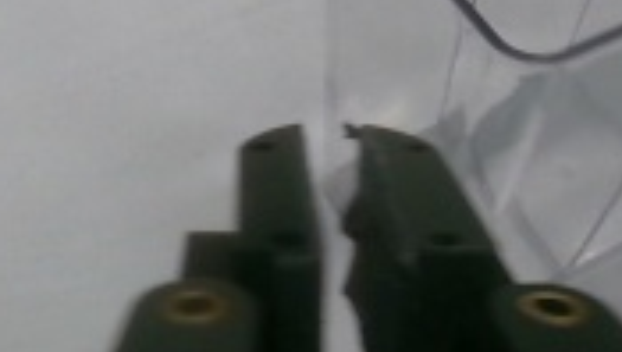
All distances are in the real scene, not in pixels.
[request] Distance from pixel <126, 119> to pixel <161, 12>?
[reply] 4.5 cm.
[request] Distance from pixel <602, 250> to pixel <151, 144>?
[reply] 12.9 cm.
[request] Distance from pixel <97, 289> to pixel <104, 115>?
[reply] 5.9 cm.
[request] Which would the camera see as farther away: pixel <126, 119> or pixel <97, 289>?
[reply] Pixel <126, 119>.
[request] If I'm looking through this camera, how far away is pixel <72, 275>?
[reply] 20.2 cm.
[request] Tell me the distance from the viewpoint to pixel <104, 115>.
[reply] 23.4 cm.
[request] What distance separates pixel <151, 144> from the camera?
[reply] 22.8 cm.
[request] what is distance of pixel <602, 250> to the camera
[reply] 20.6 cm.
